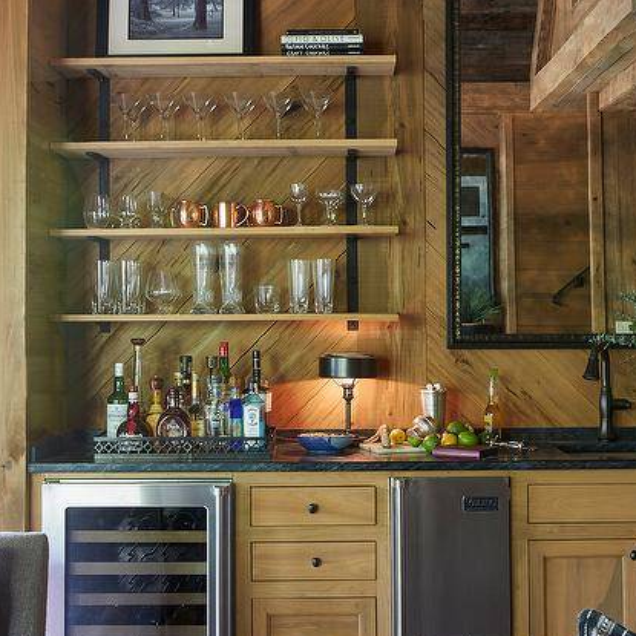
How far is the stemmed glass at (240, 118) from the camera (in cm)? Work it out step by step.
Opposite edges: (240, 93), (240, 139)
True size ≈ 17.6 cm
Size in pixels = 139 - 93 = 46 px
Focal length ≈ 1090 px
Depth = focal length * true size / size in pixels = 1090 * 17.6 / 46 = 417.0 cm
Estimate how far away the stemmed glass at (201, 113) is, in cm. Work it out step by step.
Opposite edges: (193, 91), (207, 139)
True size ≈ 18.9 cm
Size in pixels = sqrt((207 - 193)^2 + (139 - 91)^2) = 50 px
Depth = focal length * true size / size in pixels = 1090 * 18.9 / 50 = 412.0 cm
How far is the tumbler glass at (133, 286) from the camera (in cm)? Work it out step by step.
Opposite edges: (131, 259), (131, 313)
True size ≈ 19.9 cm
Size in pixels = 313 - 259 = 54 px
Depth = focal length * true size / size in pixels = 1090 * 19.9 / 54 = 401.7 cm
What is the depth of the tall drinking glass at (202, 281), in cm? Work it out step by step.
Opposite edges: (204, 242), (204, 313)
True size ≈ 25.9 cm
Size in pixels = 313 - 242 = 71 px
Depth = focal length * true size / size in pixels = 1090 * 25.9 / 71 = 397.6 cm
